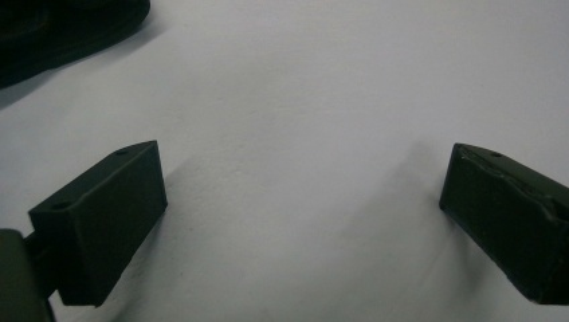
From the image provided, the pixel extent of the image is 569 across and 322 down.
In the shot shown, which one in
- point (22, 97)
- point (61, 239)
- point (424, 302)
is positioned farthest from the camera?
point (22, 97)

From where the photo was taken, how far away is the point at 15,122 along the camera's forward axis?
0.108 metres

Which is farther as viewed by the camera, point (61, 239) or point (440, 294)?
point (440, 294)

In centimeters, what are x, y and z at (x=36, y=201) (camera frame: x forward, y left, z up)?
(9.6, 8.2, -1.3)

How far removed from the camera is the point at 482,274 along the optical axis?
0.299 ft

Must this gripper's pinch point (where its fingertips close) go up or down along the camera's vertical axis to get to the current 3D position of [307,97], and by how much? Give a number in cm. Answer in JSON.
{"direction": "up", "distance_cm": 2.8}

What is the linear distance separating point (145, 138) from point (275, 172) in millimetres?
50

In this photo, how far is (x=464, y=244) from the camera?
0.311ft

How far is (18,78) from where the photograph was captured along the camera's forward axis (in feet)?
0.378

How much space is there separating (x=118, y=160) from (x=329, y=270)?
6.7cm

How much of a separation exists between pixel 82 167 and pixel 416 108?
127 mm

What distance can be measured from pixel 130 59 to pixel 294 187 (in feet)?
0.288

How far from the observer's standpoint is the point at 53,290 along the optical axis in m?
0.055

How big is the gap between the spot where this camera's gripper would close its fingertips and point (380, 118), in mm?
33

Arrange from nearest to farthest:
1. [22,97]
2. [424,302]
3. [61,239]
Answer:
[61,239]
[424,302]
[22,97]

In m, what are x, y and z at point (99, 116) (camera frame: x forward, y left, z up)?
(0.110, 0.070, 0.017)

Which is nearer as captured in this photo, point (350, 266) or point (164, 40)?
point (350, 266)

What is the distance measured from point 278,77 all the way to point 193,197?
0.194 feet

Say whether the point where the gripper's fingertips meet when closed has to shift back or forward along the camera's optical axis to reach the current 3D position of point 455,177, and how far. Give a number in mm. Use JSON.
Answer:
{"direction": "back", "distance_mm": 30}

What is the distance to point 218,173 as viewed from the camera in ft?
0.335

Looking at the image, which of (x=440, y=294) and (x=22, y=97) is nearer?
(x=440, y=294)

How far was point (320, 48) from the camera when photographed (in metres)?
0.128

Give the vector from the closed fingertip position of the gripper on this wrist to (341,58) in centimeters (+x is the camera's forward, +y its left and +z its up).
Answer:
(1.4, -1.5, 4.7)

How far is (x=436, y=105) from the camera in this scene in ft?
0.386

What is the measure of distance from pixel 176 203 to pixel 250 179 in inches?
1.02

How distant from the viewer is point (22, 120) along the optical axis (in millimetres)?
109

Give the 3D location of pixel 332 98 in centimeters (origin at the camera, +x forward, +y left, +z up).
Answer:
(11.7, -1.9, 2.5)
